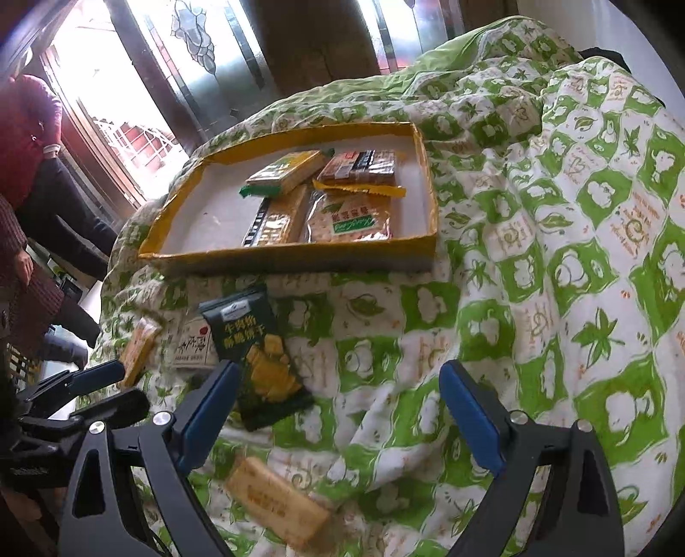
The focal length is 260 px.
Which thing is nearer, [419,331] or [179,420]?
[179,420]

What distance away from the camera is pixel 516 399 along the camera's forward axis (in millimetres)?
120

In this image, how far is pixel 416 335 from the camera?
16.1 centimetres

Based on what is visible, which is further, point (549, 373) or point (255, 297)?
point (255, 297)

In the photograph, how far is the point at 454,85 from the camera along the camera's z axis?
30.9cm

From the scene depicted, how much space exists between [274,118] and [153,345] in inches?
13.77

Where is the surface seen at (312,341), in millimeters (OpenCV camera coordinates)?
(-19, 37, 182)

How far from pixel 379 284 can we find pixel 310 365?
2.90 inches

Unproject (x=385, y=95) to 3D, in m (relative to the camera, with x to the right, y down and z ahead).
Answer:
(0.079, -0.334, 0.360)

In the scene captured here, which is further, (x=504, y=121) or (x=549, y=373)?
(x=504, y=121)

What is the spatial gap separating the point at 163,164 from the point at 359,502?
3995 mm

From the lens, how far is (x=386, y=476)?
109 mm

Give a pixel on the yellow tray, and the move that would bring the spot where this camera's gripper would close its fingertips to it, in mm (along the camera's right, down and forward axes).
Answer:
[430, 189], offset (65, -109, 45)

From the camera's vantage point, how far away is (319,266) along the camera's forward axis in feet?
0.628

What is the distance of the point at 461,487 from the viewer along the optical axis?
103mm

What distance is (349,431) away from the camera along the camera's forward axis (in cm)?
14.3

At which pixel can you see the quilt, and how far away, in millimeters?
(557, 257), 132 millimeters

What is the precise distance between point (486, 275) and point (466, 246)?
0.030 meters

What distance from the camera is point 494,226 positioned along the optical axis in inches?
7.24
